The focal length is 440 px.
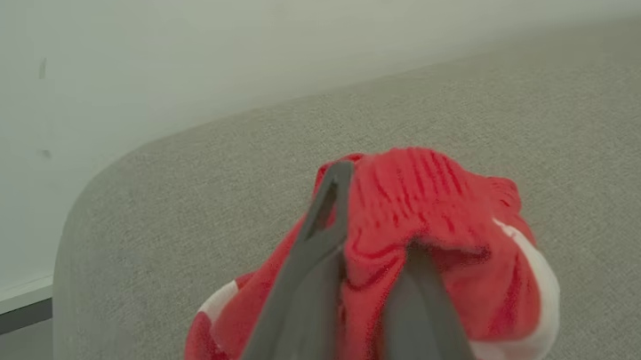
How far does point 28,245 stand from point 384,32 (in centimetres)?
48.5

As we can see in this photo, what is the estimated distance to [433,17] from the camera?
49.7 cm

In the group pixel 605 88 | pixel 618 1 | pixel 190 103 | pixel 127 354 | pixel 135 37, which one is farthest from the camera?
pixel 618 1

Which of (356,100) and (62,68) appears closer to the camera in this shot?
(356,100)

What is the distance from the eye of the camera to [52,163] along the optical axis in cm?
48.4

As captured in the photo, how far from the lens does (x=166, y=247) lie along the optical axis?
0.785 ft

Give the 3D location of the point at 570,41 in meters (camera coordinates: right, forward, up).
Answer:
(0.207, 0.331, 0.116)

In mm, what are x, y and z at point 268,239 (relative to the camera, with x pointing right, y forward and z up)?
(-26, 226, -30)

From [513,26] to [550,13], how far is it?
0.06 metres

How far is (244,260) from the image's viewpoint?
0.725 feet

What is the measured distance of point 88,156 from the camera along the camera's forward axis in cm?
49.2

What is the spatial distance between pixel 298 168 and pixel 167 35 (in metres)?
0.25

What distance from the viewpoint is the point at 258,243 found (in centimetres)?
22.6

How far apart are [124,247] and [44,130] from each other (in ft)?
0.91

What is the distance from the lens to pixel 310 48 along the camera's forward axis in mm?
479

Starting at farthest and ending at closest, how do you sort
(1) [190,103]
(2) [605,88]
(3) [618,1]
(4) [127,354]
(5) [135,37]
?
1. (3) [618,1]
2. (1) [190,103]
3. (5) [135,37]
4. (2) [605,88]
5. (4) [127,354]

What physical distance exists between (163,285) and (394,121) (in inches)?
6.36

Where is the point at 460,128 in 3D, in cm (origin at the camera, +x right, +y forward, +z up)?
(8.9, 26.5, 3.3)

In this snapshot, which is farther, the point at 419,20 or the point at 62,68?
the point at 419,20

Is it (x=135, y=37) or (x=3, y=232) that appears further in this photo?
(x=3, y=232)

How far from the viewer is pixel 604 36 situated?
335 mm

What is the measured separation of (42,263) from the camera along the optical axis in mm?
569

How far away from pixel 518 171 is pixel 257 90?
32.7cm
